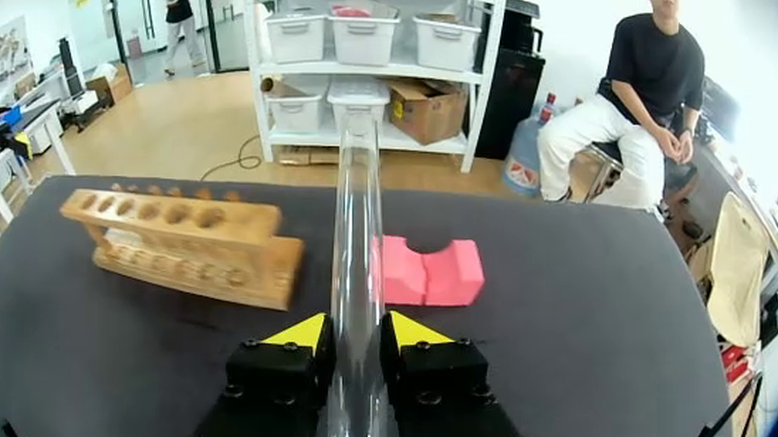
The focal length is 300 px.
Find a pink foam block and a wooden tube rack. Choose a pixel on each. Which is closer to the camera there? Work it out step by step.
Pink foam block: at (405, 273), depth: about 22.0 cm
Wooden tube rack: at (237, 241), depth: about 17.3 cm
Comparison: 17.3 < 22.0
Closer to the camera: wooden tube rack
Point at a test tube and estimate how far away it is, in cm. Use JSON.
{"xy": [358, 402], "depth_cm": 9.1}
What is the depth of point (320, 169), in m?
1.634
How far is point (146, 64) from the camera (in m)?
3.191
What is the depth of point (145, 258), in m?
0.234
